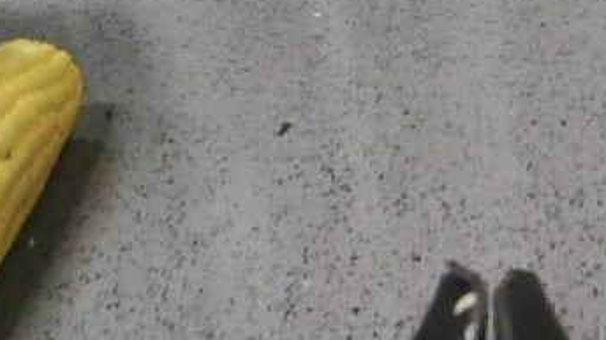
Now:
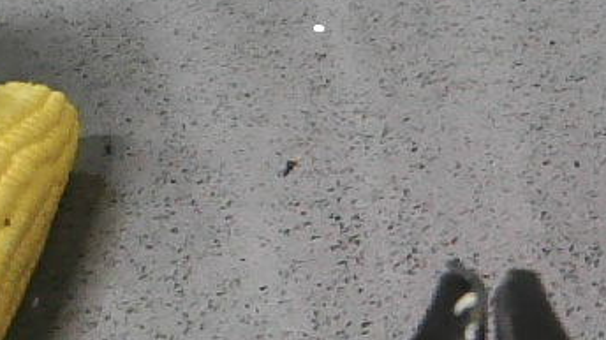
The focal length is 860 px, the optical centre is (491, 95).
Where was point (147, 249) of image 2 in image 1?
[142, 197]
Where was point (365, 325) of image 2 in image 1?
[353, 258]
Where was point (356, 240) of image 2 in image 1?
[347, 188]
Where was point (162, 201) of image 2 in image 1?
[160, 157]
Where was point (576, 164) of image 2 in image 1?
[563, 123]
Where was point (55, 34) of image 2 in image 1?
[63, 22]
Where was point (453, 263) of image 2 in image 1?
[441, 205]
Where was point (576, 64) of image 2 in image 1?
[565, 41]
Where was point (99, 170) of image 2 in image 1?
[99, 133]
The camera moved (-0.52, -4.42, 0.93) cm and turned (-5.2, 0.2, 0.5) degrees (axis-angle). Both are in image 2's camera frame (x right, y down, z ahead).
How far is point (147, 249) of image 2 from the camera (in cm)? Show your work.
Same point in image 1: (142, 197)
Lens distortion: small
Corrected for the turn = (142, 197) rotated by (5.2, -0.2, -0.5) degrees = (141, 122)
Shift in y = 122 − 249 = -127 px
Pixels from centre = 122 − 95 = 27 px
Depth = (focal length × move down − pixels from centre × move ahead) ÷ shift = (860 × (-4.42) − 27 × 0.93) ÷ (-127) = (-3801.2 − 25.11) ÷ (-127) = -3826.31 ÷ (-127) = 30.1 cm
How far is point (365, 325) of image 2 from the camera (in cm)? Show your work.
Same point in image 1: (353, 258)
Lens distortion: small
Corrected for the turn = (353, 258) rotated by (5.2, -0.2, -0.5) degrees = (353, 180)
Shift in y = 180 − 325 = -145 px
Pixels from centre = 180 − 95 = 85 px
Depth = (focal length × move down − pixels from centre × move ahead) ÷ shift = (860 × (-4.42) − 85 × 0.93) ÷ (-145) = (-3801.2 − 79.05) ÷ (-145) = -3880.25 ÷ (-145) = 26.8 cm
